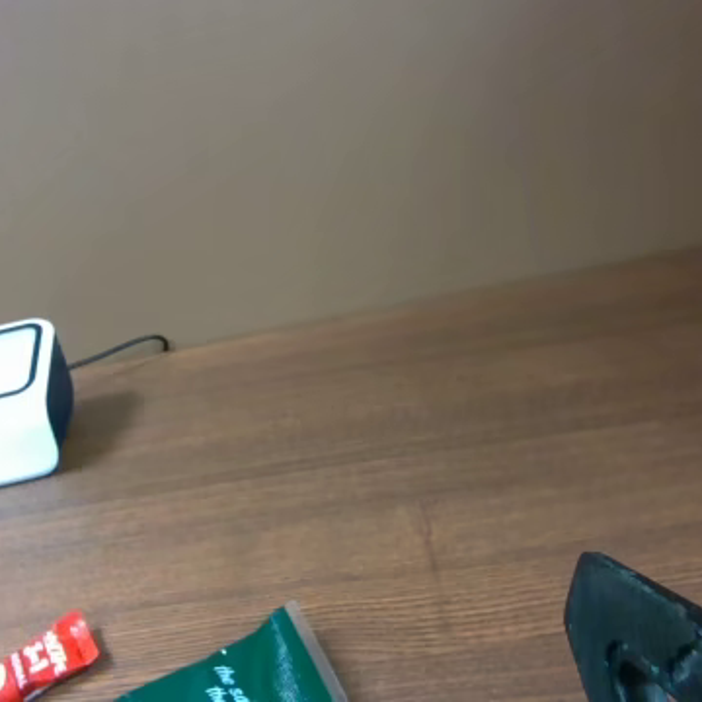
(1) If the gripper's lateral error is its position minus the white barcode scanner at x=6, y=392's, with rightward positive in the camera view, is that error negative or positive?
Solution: Positive.
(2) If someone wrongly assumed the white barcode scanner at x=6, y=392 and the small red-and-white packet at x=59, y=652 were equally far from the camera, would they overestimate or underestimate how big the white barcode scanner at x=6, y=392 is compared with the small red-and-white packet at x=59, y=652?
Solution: Underestimate.
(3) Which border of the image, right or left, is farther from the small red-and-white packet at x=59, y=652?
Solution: Right.
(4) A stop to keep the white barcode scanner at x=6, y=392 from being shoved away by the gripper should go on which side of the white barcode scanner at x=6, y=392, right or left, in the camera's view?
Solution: Left.
